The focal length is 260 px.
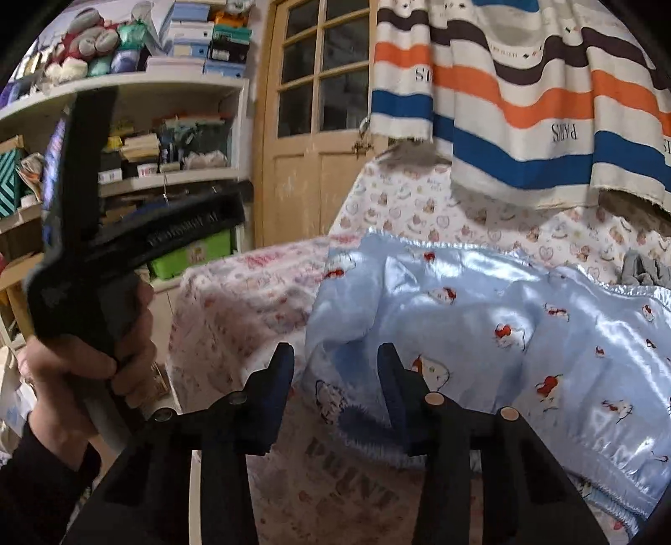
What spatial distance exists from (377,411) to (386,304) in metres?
0.093

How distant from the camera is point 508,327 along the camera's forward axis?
15.4 cm

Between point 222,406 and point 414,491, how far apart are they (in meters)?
0.090

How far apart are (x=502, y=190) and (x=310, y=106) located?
894 mm

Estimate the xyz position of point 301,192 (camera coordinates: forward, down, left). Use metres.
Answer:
(1.074, -0.395, 0.151)

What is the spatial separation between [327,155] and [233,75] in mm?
636

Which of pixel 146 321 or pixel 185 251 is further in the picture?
pixel 185 251

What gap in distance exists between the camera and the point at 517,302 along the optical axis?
18.4cm

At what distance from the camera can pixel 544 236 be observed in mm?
404

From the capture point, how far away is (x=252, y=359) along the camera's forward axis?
15.5 centimetres

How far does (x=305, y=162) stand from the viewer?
1012mm

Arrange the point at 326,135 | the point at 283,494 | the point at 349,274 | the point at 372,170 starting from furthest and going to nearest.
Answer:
1. the point at 326,135
2. the point at 372,170
3. the point at 349,274
4. the point at 283,494

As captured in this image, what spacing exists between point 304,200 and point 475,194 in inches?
29.96

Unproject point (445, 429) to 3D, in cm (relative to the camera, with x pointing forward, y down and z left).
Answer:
(5.9, 4.1, -3.1)

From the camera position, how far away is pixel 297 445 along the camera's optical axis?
0.114m

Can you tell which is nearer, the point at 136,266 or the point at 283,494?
the point at 136,266

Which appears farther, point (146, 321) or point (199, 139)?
point (199, 139)

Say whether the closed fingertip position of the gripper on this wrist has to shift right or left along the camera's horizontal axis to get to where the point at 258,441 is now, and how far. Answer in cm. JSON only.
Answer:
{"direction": "left", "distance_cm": 2.3}

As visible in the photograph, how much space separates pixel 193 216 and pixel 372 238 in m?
0.329

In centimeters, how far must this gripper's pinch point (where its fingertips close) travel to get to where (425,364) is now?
5.4

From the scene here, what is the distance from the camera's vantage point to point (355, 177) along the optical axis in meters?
0.891

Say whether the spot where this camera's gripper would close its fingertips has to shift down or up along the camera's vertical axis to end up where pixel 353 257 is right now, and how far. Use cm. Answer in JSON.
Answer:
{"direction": "up", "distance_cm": 5.7}

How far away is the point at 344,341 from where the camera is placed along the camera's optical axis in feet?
0.476

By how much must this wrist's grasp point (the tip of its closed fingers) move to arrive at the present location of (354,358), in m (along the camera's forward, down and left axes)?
(0.007, 0.005, -0.009)

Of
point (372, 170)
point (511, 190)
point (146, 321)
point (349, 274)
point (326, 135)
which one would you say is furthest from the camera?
point (326, 135)

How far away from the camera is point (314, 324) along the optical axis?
155 mm

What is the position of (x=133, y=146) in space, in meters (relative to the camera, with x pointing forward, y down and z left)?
(0.683, -0.545, 0.809)
